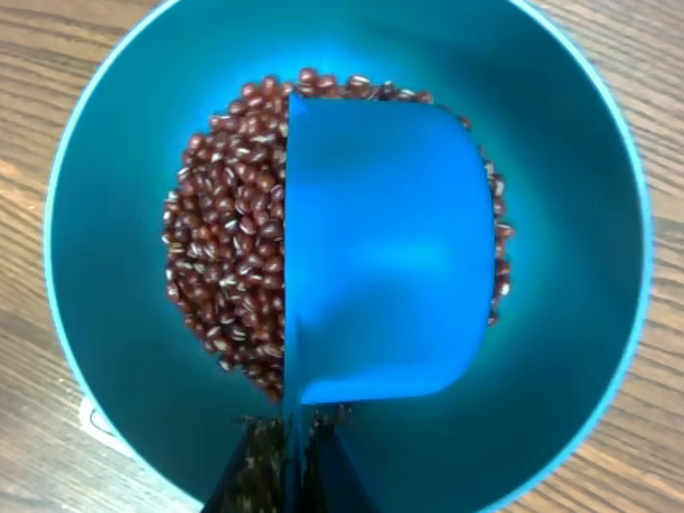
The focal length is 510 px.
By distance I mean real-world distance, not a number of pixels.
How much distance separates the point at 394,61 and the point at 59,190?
4.59 inches

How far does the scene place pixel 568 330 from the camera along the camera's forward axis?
15.9cm

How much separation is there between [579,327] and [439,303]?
0.077 m

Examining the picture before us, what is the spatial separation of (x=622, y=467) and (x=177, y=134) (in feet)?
0.820

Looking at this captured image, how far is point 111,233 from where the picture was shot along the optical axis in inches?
6.61

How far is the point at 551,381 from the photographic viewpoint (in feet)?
0.514

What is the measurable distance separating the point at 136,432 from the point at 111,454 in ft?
0.426

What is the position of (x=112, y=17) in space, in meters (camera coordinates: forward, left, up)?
(0.231, 0.109, 0.113)

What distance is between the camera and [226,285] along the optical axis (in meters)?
0.184

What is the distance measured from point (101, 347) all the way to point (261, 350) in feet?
0.189

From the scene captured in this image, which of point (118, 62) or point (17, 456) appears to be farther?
point (17, 456)

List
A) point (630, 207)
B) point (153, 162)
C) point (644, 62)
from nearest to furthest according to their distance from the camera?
1. point (630, 207)
2. point (153, 162)
3. point (644, 62)

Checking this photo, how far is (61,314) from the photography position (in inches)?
5.77

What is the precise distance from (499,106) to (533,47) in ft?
0.106

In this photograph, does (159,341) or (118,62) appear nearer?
(118,62)

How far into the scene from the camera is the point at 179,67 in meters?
0.155

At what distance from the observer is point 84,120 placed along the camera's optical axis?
0.458 ft

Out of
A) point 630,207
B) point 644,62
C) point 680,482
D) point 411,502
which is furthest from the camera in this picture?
point 680,482

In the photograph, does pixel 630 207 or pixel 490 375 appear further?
pixel 490 375

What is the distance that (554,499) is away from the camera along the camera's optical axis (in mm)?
250

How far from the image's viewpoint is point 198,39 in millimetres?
149

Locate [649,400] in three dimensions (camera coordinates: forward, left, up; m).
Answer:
(0.242, -0.142, -0.067)

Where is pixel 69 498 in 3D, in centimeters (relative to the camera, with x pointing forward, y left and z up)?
(26.4, 15.0, -13.3)
